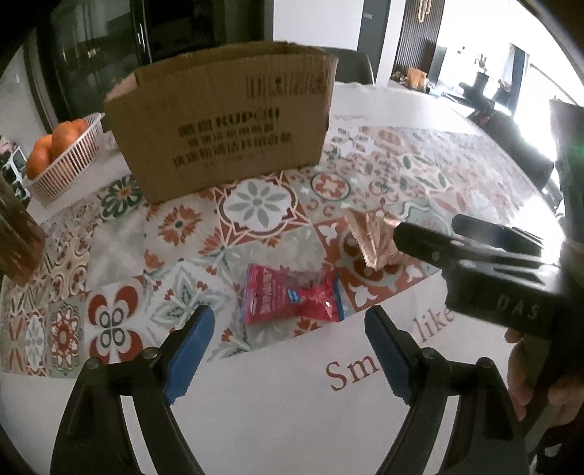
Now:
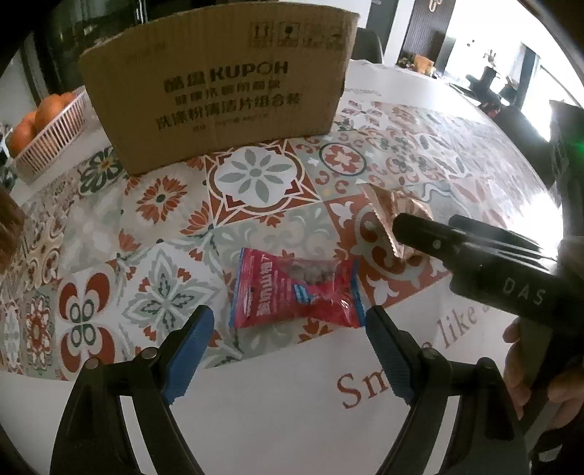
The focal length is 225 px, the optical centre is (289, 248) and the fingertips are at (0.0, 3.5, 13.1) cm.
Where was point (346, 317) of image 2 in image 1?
[328, 313]
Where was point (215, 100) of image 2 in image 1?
[221, 142]
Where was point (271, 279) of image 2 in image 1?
[271, 287]
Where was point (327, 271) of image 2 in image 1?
[314, 279]
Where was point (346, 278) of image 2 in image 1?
[331, 285]
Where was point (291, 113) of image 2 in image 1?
[285, 149]
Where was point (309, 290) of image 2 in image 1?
[299, 293]
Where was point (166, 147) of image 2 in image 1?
[181, 180]
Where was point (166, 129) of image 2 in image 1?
[181, 167]
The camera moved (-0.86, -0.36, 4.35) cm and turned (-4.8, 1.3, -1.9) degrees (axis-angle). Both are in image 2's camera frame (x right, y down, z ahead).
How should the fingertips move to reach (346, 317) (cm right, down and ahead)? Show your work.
Match in image 1: (328, 313)
Lens distortion: too large to triangulate
Estimated depth ≈ 12.2 cm
Right of the camera ≈ 3.3 cm
Down from the camera ≈ 4.0 cm
From the fingertips = (right, down, depth) - fingertips = (3.3, 4.0, 12.2) - (0.0, 3.5, 13.1) = (3.3, 0.5, -0.9) cm
Between the fingers? maybe
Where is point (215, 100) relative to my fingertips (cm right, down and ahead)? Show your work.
Match in image 1: (221, 142)
Lens distortion: too large to triangulate
Estimated depth ≈ 15.5 cm
Right of the camera ≈ -6.3 cm
Down from the camera ≈ -12.7 cm
From the fingertips = (right, down, depth) - fingertips = (-6.3, -12.7, 15.5) - (0.0, 3.5, 13.1) = (-6.3, -16.2, 2.4) cm
Between the fingers? no
